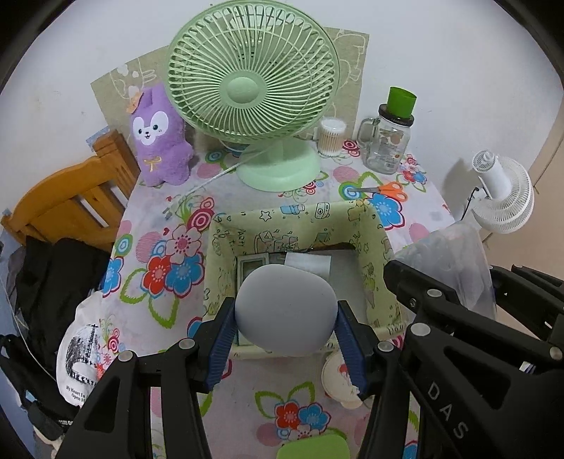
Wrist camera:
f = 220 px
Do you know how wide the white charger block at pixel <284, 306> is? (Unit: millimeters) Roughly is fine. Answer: Looks like 52 millimetres.
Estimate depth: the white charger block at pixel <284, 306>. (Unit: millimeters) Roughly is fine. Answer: About 103 millimetres.
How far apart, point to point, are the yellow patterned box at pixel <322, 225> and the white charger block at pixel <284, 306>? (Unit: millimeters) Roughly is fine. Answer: Roughly 177 millimetres in a straight line.
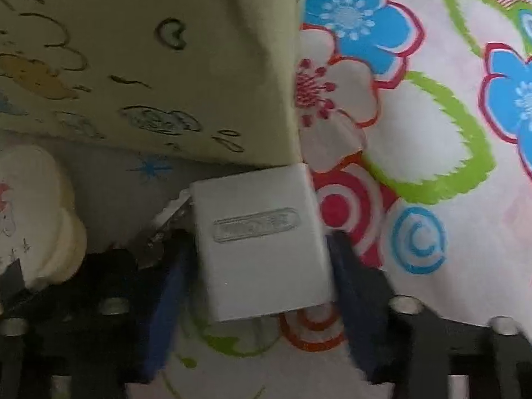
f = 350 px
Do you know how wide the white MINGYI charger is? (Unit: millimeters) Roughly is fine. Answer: Looks like 40 millimetres.
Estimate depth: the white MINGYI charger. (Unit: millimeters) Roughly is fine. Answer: About 106 millimetres.
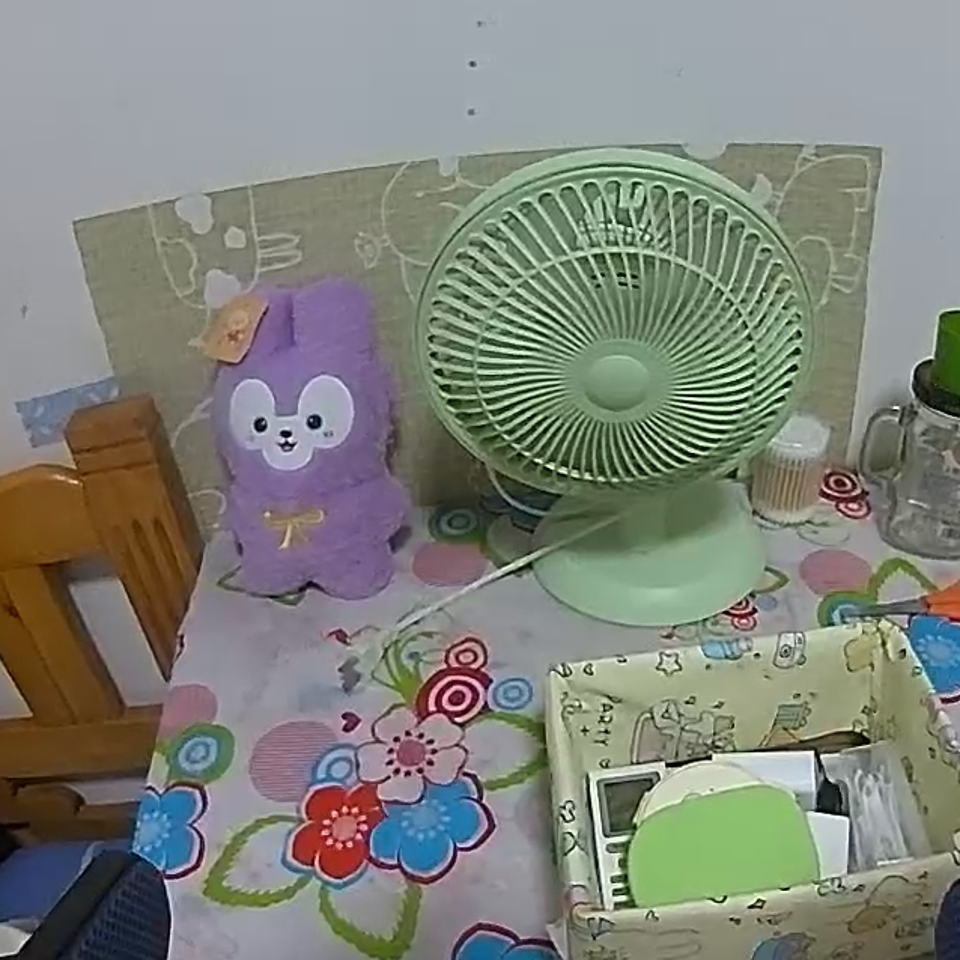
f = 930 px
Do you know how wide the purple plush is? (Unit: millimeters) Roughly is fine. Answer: Looks like 126 millimetres.
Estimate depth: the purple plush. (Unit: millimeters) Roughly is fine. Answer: About 617 millimetres.
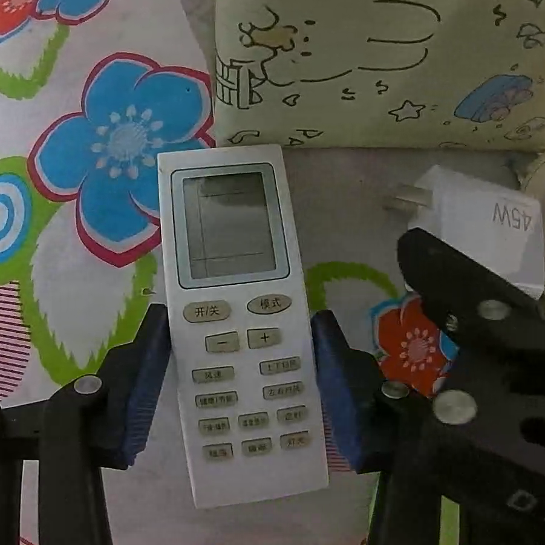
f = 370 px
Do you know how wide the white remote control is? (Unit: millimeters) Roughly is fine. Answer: Looks like 42 millimetres.
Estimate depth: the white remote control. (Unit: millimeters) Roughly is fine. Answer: About 115 millimetres.
